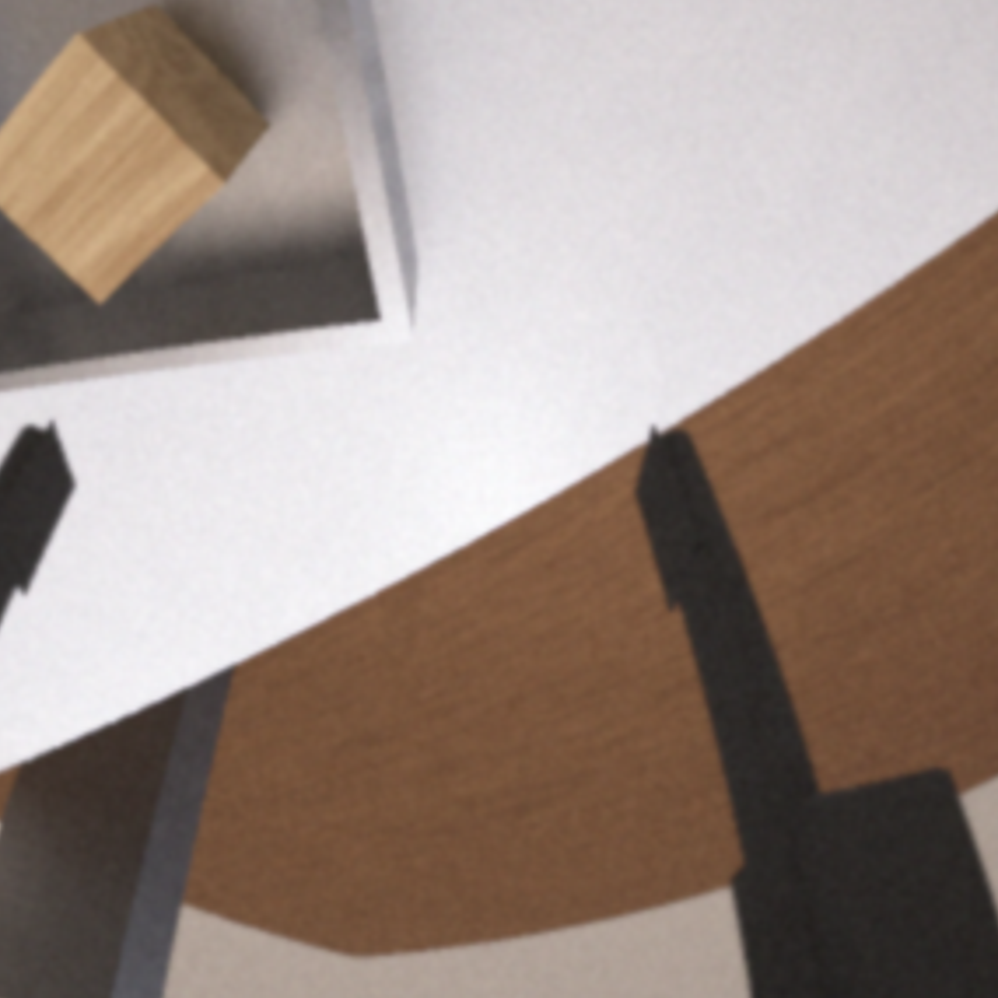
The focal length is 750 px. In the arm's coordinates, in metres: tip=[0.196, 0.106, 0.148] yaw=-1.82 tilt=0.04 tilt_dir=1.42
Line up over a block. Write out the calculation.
Block: pixel (117, 148)
Spot straight below the gripper: (404, 139)
Gap right in the picture ≈ -0.070 m
Gap up in the picture ≈ 0.017 m
Picture right, in the arm's axes = (cos(yaw), sin(yaw)) = (cos(-1.82), sin(-1.82)) = (-0.247, -0.969)
Picture up, in the arm's axes = (-sin(yaw), cos(yaw)) = (0.969, -0.247)
Move = gap right · picture right + gap up · picture up = -0.070 · (-0.247, -0.969) + 0.017 · (0.969, -0.247) = (0.034, 0.064) m
Goal = tip + move = (0.196, 0.106) + (0.034, 0.064) = (0.230, 0.170) m
Length of the move = √(0.034² + 0.064²) = 0.072 m
Lined up already (within 0.02 m)? 0.072 ≥ 0.02, so no
